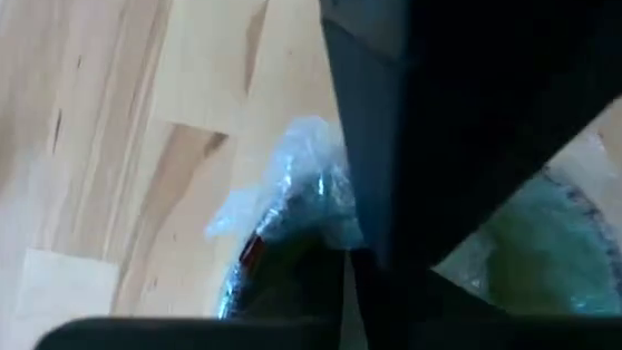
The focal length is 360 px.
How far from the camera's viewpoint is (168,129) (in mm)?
172

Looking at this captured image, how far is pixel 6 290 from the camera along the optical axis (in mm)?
165

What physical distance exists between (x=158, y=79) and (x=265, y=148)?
0.059 m

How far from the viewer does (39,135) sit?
0.170 meters

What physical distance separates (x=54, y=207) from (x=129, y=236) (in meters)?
0.037

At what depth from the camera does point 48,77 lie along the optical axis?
17.0 cm

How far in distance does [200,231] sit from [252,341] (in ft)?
0.481

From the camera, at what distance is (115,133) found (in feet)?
0.562

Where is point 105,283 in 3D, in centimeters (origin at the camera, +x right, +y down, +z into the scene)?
(-9.5, 5.0, 16.7)

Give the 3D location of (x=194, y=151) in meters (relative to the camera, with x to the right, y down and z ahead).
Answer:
(-0.055, -0.011, 0.173)

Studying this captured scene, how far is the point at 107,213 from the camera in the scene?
170 mm

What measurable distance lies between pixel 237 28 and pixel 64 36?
8.0 cm

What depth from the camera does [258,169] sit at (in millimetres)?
174

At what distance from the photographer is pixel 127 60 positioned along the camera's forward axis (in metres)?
0.171

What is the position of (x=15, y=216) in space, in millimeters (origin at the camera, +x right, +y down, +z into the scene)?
(-137, 19, 168)

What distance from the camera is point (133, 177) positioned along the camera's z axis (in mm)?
172

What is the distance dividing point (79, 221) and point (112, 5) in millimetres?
102

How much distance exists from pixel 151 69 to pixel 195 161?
4.7cm
